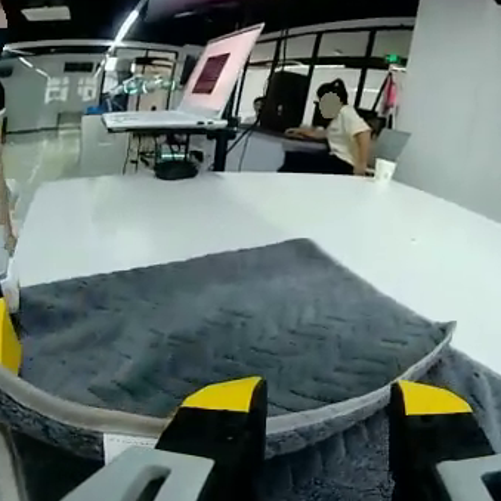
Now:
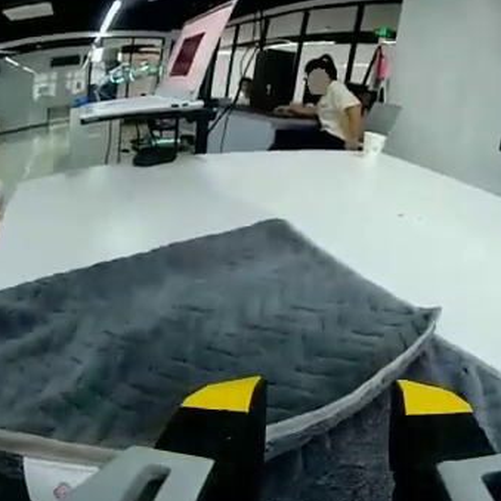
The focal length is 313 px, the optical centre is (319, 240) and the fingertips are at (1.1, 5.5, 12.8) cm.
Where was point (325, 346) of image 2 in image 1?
[358, 350]
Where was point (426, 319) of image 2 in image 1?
[442, 331]
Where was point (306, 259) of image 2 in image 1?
[334, 276]
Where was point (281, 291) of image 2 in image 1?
[315, 303]
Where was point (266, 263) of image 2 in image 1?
[298, 278]
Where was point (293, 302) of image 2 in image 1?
[326, 312]
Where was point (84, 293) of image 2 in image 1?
[127, 293]
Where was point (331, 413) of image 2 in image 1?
[349, 409]
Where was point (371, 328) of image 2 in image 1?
[397, 337]
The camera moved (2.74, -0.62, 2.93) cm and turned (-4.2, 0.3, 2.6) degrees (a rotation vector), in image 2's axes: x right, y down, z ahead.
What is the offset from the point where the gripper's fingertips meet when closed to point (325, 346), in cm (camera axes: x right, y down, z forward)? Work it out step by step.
In image 1: (358, 350)
Lens distortion: small
Corrected for the turn = (358, 350) rotated by (4.2, -0.3, -2.6) degrees = (360, 323)
Shift in x = 360 - 325 = 35 px
Pixels from centre = 360 - 319 = 41 px
Depth = (focal length * move right - pixels from centre * move ahead) / shift = (313 * 2.74 - 41 * 2.93) / 35 = (857.62 - 120.13) / 35 = 737.49 / 35 = 21.1 cm
Right of the camera ≈ 0.4 cm
Down from the camera ≈ 7.4 cm
From the fingertips = (right, down, depth) - fingertips = (0.4, 7.4, 21.1) - (1.1, 5.5, 12.8) = (-0.7, 1.9, 8.3) cm
If I closed now, would that point be between the fingertips? no
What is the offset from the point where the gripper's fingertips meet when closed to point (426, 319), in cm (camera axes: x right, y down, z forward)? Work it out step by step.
In image 1: (442, 331)
Lens distortion: too large to triangulate
Estimated depth ≈ 24.1 cm
Right of the camera ≈ 8.8 cm
Down from the camera ≈ 6.5 cm
From the fingertips = (right, down, depth) - fingertips = (8.8, 6.5, 24.1) - (1.1, 5.5, 12.8) = (7.7, 1.0, 11.3) cm
If I closed now, would that point be between the fingertips? no
